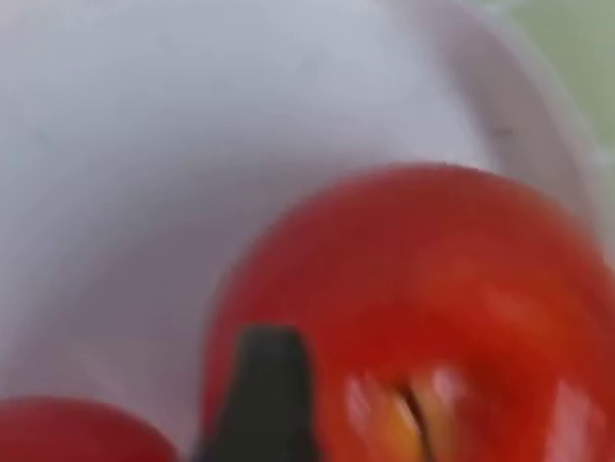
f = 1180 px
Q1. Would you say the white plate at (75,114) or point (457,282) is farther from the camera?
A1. The more distant is the white plate at (75,114).

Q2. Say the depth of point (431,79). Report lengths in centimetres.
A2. Around 26.7 centimetres.

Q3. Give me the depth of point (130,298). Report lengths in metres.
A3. It's 0.276 metres away.

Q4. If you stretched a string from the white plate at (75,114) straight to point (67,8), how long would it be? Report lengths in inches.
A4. About 1.0 inches.

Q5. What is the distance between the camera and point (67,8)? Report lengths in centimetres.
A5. Close to 26.6 centimetres.

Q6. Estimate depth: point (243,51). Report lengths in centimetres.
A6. About 26.9 centimetres from the camera.

